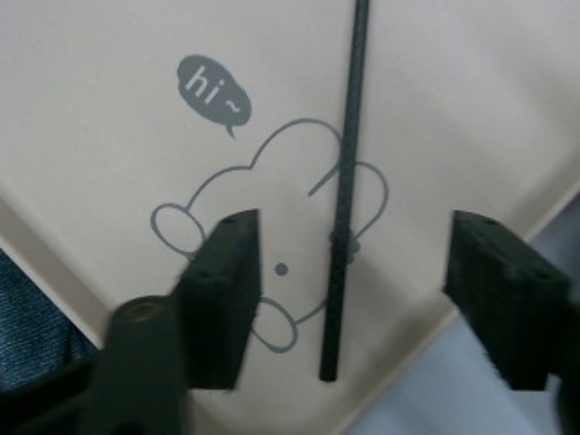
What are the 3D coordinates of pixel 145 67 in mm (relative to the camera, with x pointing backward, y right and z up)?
(-147, -52, 54)

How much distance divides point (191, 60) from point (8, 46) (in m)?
0.07

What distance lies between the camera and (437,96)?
13.9 cm

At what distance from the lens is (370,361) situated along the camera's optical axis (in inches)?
5.38

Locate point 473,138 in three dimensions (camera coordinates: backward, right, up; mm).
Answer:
(-137, 67, 29)

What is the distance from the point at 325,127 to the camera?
5.56 inches

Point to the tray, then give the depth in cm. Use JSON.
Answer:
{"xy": [75, 136], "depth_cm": 14.8}

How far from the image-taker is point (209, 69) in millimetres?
145

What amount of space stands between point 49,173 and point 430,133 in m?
0.14

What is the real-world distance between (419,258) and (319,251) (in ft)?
0.12

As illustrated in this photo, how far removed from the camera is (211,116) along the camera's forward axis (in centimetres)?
14.5

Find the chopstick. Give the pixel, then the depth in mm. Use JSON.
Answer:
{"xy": [347, 182], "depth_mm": 139}

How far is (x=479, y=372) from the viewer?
0.14m

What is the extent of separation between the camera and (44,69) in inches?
5.89

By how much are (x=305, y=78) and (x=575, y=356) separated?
11.7 cm

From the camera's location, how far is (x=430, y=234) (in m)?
0.14
